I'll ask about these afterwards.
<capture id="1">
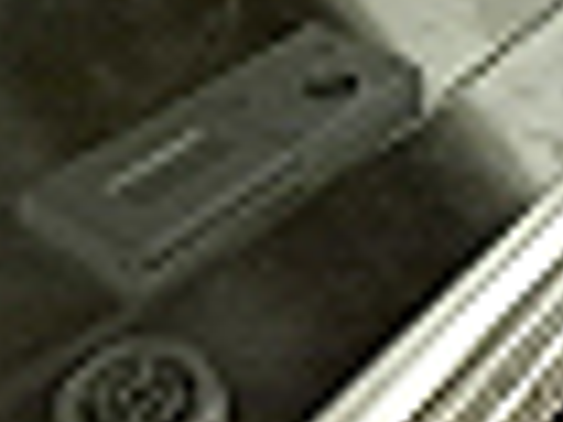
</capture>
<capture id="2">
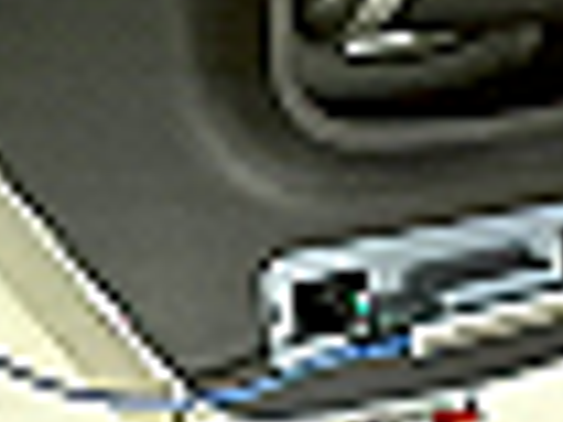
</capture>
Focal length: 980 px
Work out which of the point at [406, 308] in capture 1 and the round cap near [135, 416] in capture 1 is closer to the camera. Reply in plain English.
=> Should be the round cap near [135, 416] in capture 1.
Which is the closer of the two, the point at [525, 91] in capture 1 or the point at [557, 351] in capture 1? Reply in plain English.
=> The nearer one is the point at [557, 351] in capture 1.
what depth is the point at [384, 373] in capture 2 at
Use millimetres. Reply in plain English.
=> Around 472mm.
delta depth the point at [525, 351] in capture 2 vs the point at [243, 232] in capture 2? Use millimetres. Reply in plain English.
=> 66mm.
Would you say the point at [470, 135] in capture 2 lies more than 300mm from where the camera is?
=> Yes
